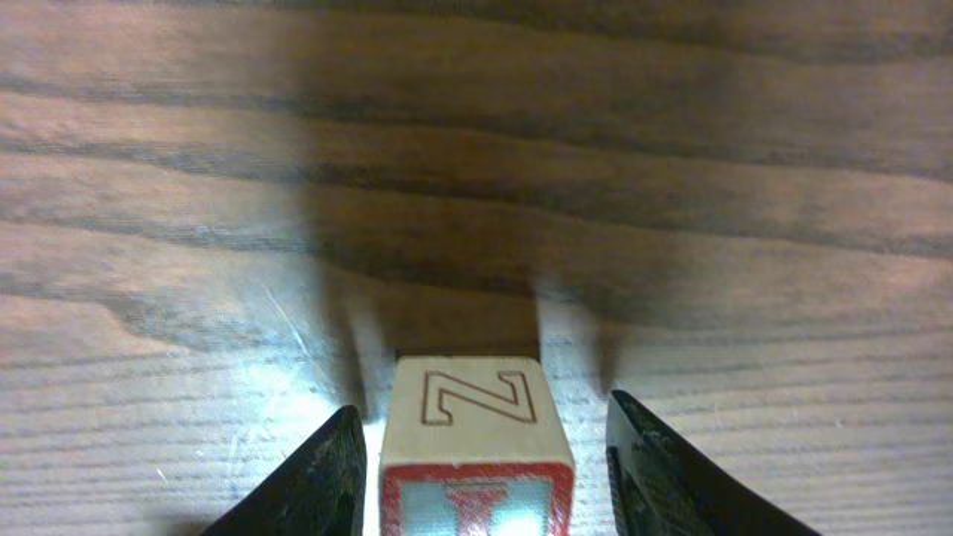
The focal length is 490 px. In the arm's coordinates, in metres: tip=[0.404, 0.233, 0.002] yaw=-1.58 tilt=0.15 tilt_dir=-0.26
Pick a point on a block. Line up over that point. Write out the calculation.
Block: at (478, 468)
Where the gripper would land: (470, 443)
Offset right in the picture ≈ 0.001 m
Offset up in the picture ≈ 0.011 m (as if seen from straight overhead; perspective puts the point's pixel below the landing spot)
Picture right, in the arm's axes = (cos(yaw), sin(yaw)) = (cos(-1.58), sin(-1.58)) = (-0.009, -1.000)
Picture up, in the arm's axes = (-sin(yaw), cos(yaw)) = (1.000, -0.009)
Move = offset right × picture right + offset up × picture up = 0.001 × (-0.009, -1.000) + 0.011 × (1.000, -0.009) = (0.011, -0.001) m
Target = tip + move = (0.404, 0.233) + (0.011, -0.001) = (0.415, 0.232) m
Length of the move = √(0.011² + (-0.001)²) = 0.011 m
Lined up before the move (within 0.02 m)? 0.011 < 0.02, so yes
